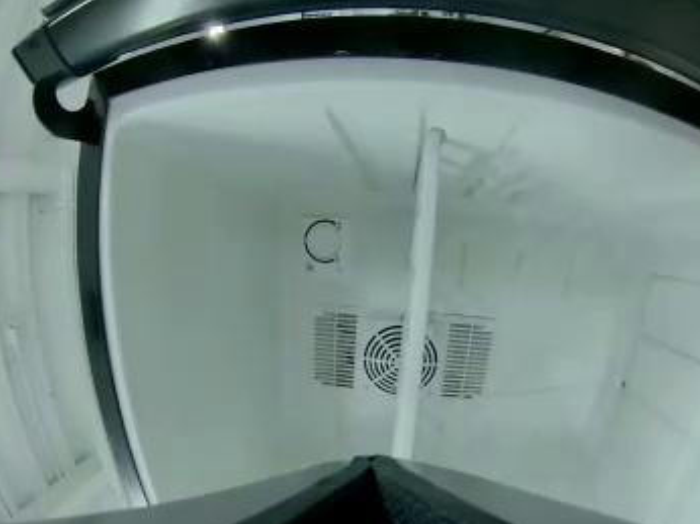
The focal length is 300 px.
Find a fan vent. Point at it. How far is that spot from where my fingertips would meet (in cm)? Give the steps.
Where the fingertips would meet: at (351, 450), depth ~ 10.7 cm
Fan vent: at (336, 326), depth ~ 33.1 cm
Ahead = object depth - fingertip depth = 33.1 - 10.7 = 22.4 cm
Right of the fingertips ~ -3.0 cm
Down from the fingertips ~ -3.1 cm
Straight-line distance = sqrt(ahead**2 + right**2 + down**2) = sqrt(22.4**2 + (-3.0)**2 + (-3.1)**2) = 22.8 cm
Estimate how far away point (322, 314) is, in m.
0.330
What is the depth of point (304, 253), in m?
0.318
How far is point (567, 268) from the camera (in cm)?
29.3
